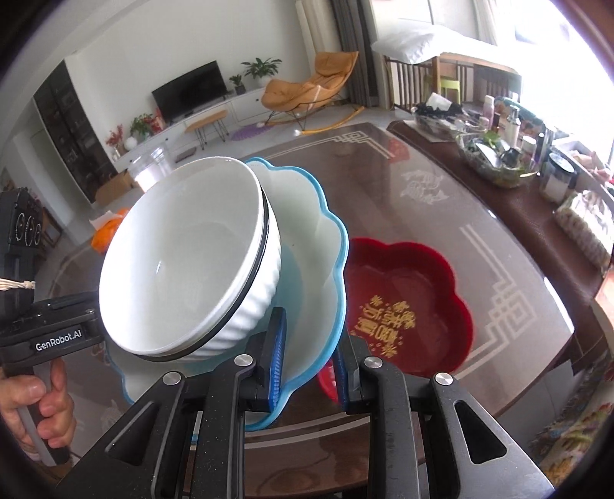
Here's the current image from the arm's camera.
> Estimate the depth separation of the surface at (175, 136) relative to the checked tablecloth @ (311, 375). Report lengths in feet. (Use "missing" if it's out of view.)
missing
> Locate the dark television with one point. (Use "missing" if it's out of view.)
(190, 92)
